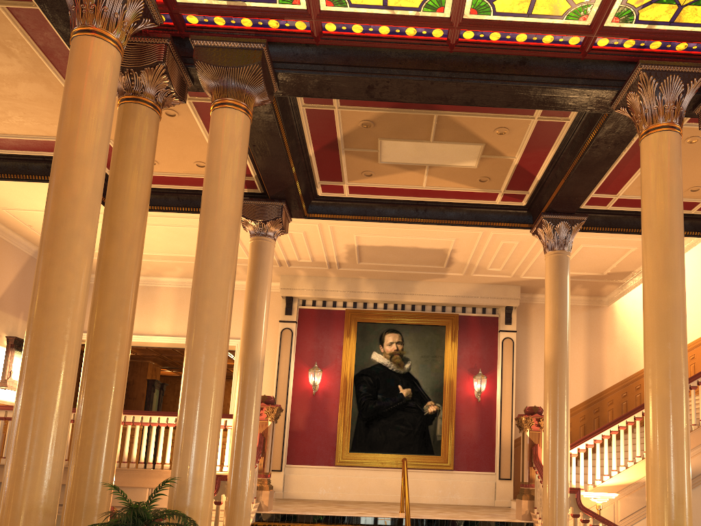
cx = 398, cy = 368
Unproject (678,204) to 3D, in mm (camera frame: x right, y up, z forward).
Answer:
(2460, 1451, 5246)

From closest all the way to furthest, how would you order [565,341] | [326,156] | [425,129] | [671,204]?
[671,204], [425,129], [326,156], [565,341]

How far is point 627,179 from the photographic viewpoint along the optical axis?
26.4ft

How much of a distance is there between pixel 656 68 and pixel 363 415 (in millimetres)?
8993

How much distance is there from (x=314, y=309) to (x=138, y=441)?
19.6 ft

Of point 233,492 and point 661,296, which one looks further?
point 233,492

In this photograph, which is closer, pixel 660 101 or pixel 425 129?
pixel 660 101

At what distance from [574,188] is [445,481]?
705cm

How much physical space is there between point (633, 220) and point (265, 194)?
5564mm

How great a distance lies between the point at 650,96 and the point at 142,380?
13.7 m

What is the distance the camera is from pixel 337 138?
726 centimetres

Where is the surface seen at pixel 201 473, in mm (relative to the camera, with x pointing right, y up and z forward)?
(-1553, -835, 4758)

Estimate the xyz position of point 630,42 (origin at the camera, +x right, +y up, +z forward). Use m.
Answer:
(2.10, 3.00, 5.46)

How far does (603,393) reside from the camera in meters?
13.4

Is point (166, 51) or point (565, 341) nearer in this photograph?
point (166, 51)

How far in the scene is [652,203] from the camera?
530cm

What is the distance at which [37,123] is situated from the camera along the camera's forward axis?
721cm

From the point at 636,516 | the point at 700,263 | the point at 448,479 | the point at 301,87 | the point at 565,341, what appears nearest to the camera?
the point at 301,87

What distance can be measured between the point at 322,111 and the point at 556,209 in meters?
3.52

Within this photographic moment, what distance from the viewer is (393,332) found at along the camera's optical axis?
522 inches

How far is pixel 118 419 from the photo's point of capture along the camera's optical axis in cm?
492

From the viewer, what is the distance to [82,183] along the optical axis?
4.26 metres

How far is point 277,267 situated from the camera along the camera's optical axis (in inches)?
493
